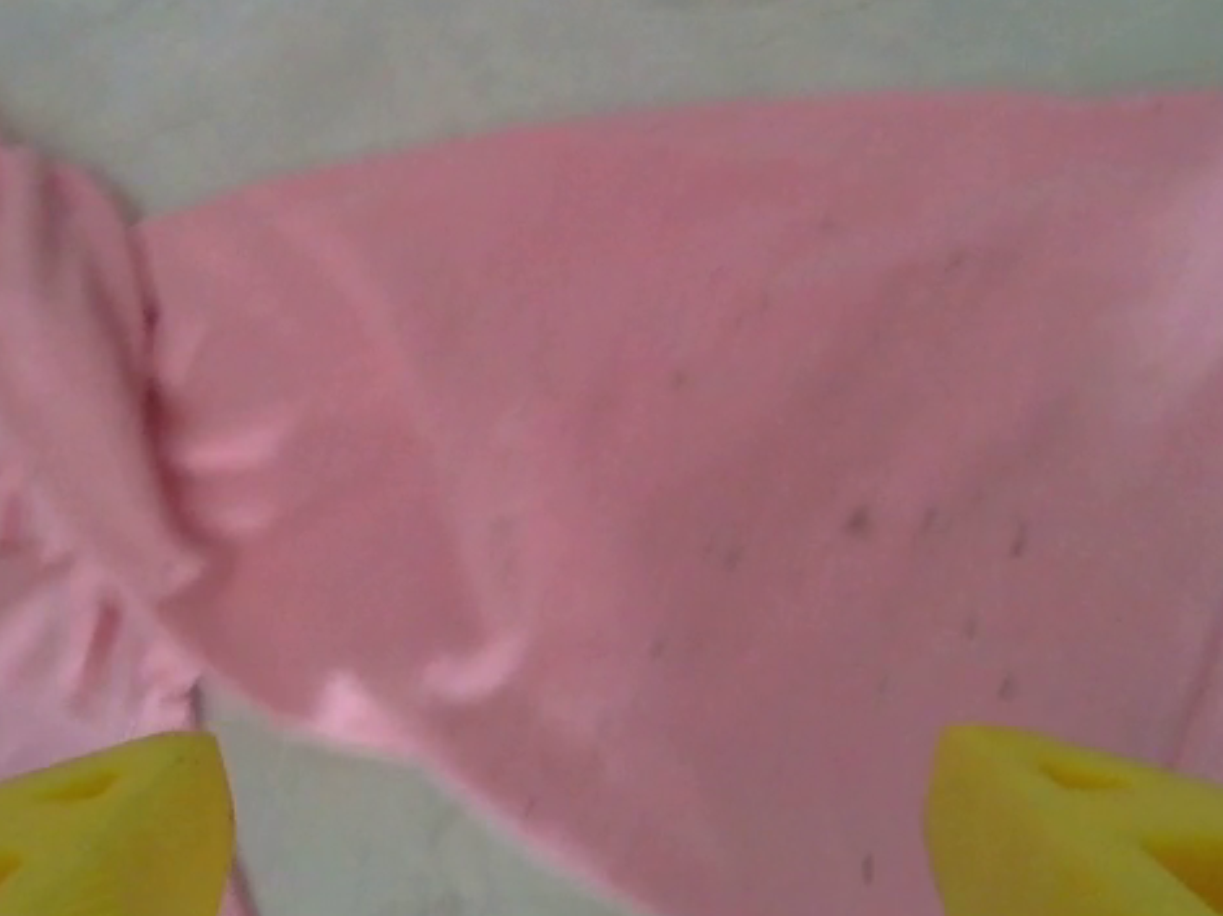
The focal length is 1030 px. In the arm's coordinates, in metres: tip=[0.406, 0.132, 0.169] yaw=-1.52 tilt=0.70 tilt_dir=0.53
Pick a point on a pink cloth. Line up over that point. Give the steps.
Pink cloth: at (631, 469)
Where the gripper would land: (818, 637)
Offset right in the image ≈ -0.045 m
Offset up in the image ≈ 0.041 m
Image right, in the arm's axes = (cos(yaw), sin(yaw)) = (cos(-1.52), sin(-1.52)) = (0.051, -0.999)
Image up, in the arm's axes = (-sin(yaw), cos(yaw)) = (0.999, 0.051)
Move = offset right × image right + offset up × image up = -0.045 × (0.051, -0.999) + 0.041 × (0.999, 0.051) = (0.039, 0.047) m
New position = tip + move = (0.406, 0.132) + (0.039, 0.047) = (0.445, 0.179) m
Distance to move = √(0.039² + 0.047²) = 0.061 m
Lined up before the move (within 0.02 m)? 0.061 ≥ 0.02, so no
